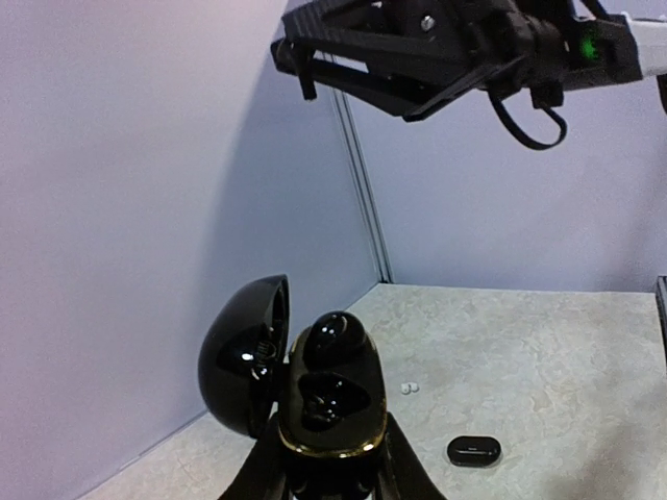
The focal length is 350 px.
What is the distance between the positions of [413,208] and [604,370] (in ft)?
1.985

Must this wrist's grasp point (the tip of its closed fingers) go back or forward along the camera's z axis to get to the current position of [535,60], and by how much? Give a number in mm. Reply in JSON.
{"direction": "forward", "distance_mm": 78}

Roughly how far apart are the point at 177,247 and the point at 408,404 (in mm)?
465

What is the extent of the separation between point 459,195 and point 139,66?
732mm

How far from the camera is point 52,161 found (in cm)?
42.6

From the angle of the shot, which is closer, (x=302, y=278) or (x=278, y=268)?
(x=278, y=268)

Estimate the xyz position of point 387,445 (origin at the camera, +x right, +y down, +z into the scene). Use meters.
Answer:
(0.013, 0.045, 0.071)

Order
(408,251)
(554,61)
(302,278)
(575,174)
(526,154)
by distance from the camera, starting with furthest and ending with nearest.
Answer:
(408,251), (302,278), (526,154), (575,174), (554,61)

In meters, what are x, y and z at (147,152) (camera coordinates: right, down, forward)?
(-0.316, -0.161, 0.546)

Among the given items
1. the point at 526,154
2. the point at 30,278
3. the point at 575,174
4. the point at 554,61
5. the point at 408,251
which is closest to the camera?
the point at 554,61

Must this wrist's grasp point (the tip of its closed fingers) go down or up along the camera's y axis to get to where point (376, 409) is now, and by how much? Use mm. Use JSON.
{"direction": "up", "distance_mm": 18}

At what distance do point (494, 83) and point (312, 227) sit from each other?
0.677 meters

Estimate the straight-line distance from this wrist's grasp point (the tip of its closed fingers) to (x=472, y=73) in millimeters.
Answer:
148

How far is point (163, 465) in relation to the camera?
0.460 m

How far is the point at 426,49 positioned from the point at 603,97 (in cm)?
63.6

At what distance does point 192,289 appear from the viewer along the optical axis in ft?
1.995

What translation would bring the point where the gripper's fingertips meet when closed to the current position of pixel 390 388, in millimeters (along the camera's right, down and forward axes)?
(98, 180, 451)

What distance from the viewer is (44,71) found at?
1.298 ft

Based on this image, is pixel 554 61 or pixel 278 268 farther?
pixel 278 268

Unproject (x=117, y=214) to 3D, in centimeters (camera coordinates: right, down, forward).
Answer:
(-34.9, -5.1, 51.0)

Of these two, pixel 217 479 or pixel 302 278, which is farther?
pixel 302 278

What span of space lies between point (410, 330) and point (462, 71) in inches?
24.52

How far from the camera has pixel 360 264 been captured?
95.2 centimetres

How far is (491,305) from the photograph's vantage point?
2.247 ft

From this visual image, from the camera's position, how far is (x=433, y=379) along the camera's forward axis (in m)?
0.529

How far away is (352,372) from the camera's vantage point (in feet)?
0.262

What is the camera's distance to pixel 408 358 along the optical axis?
607 millimetres
